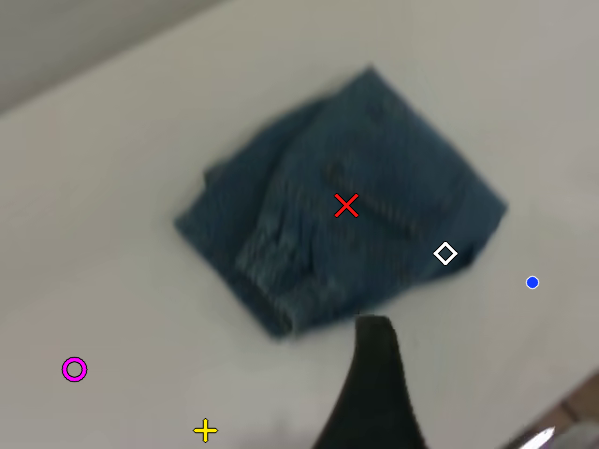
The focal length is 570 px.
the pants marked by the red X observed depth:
552 mm.
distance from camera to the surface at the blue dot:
598 mm.
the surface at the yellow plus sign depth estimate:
533 mm.
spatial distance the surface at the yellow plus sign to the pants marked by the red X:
249 mm.
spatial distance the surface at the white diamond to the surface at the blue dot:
114 mm.
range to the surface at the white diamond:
551 mm.
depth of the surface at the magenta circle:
543 mm.
